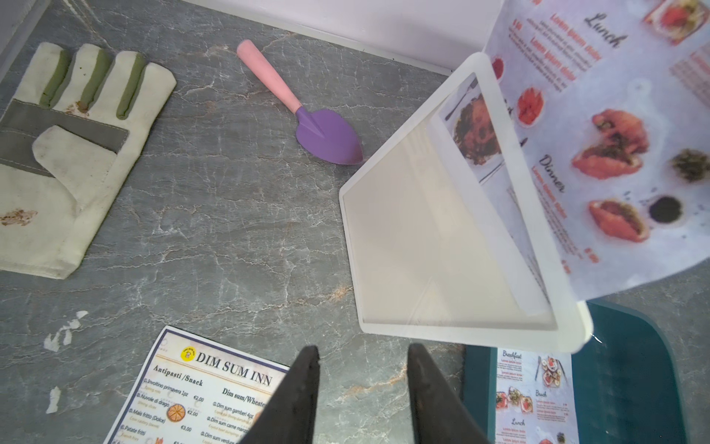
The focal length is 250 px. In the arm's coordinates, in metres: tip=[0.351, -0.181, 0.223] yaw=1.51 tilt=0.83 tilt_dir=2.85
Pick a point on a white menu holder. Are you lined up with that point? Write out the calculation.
White menu holder: pixel (432, 284)
Going straight down, the gripper lands at: (314, 326)
Offset right in the image ≈ 0.080 m
Offset up in the image ≈ 0.035 m
Image right, in the arm's axes = (cos(yaw), sin(yaw)) = (cos(1.51), sin(1.51)) = (0.061, 0.998)
Image up, in the arm's axes = (-sin(yaw), cos(yaw)) = (-0.998, 0.061)
Move = offset right × image right + offset up × image up = 0.080 × (0.061, 0.998) + 0.035 × (-0.998, 0.061) = (-0.030, 0.082) m
Target = tip + move = (0.351, -0.181) + (-0.030, 0.082) = (0.321, -0.099) m
Distance to move = √((-0.030)² + 0.082²) = 0.087 m
Lined up (within 0.02 m)? 0.087 ≥ 0.02, so no
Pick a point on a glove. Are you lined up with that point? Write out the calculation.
Glove: pixel (85, 105)
Going straight down, the gripper lands at: (314, 326)
Offset right in the image ≈ -0.277 m
Offset up in the image ≈ 0.230 m
Image right, in the arm's axes = (cos(yaw), sin(yaw)) = (cos(1.51), sin(1.51)) = (0.061, 0.998)
Image up, in the arm's axes = (-sin(yaw), cos(yaw)) = (-0.998, 0.061)
Move = offset right × image right + offset up × image up = -0.277 × (0.061, 0.998) + 0.230 × (-0.998, 0.061) = (-0.246, -0.262) m
Target = tip + move = (0.351, -0.181) + (-0.246, -0.262) = (0.105, -0.443) m
Distance to move = √((-0.246)² + (-0.262)²) = 0.359 m
Lined up (within 0.02 m)? 0.359 ≥ 0.02, so no
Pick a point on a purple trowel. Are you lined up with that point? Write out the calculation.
Purple trowel: pixel (326, 136)
Going straight down, the gripper lands at: (314, 326)
Offset right in the image ≈ 0.004 m
Offset up in the image ≈ 0.233 m
Image right, in the arm's axes = (cos(yaw), sin(yaw)) = (cos(1.51), sin(1.51)) = (0.061, 0.998)
Image up, in the arm's axes = (-sin(yaw), cos(yaw)) = (-0.998, 0.061)
Move = offset right × image right + offset up × image up = 0.004 × (0.061, 0.998) + 0.233 × (-0.998, 0.061) = (-0.232, 0.018) m
Target = tip + move = (0.351, -0.181) + (-0.232, 0.018) = (0.119, -0.163) m
Distance to move = √((-0.232)² + 0.018²) = 0.233 m
Lined up (within 0.02 m)? 0.233 ≥ 0.02, so no
